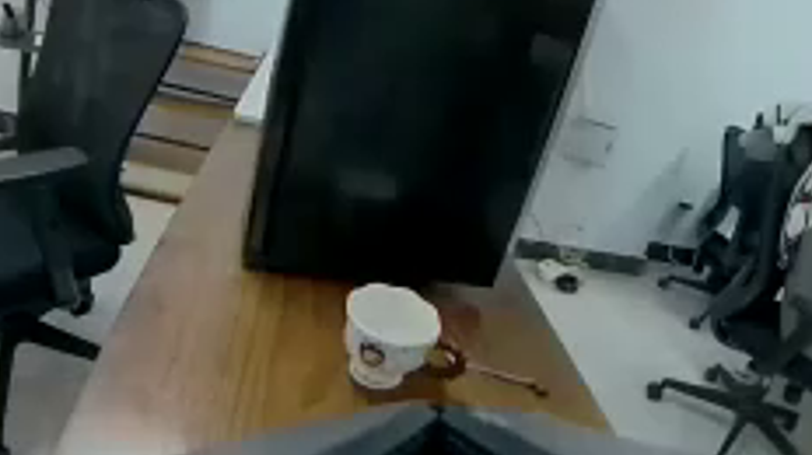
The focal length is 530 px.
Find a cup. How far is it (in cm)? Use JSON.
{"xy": [383, 358], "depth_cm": 53.2}
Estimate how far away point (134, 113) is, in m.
1.055
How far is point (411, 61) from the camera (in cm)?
64.3
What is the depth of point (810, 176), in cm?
144.0
